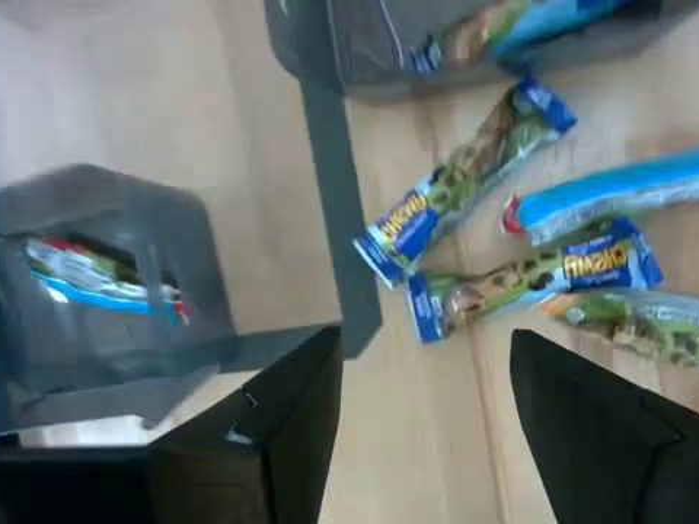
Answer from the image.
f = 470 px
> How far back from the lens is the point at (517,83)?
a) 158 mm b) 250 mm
b
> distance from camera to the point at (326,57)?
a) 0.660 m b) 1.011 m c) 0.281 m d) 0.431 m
c
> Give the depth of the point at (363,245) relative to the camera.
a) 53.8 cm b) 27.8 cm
b
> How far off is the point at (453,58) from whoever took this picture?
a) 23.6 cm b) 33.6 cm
a
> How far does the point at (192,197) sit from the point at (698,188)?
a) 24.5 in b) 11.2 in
b
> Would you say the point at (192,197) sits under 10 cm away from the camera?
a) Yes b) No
b
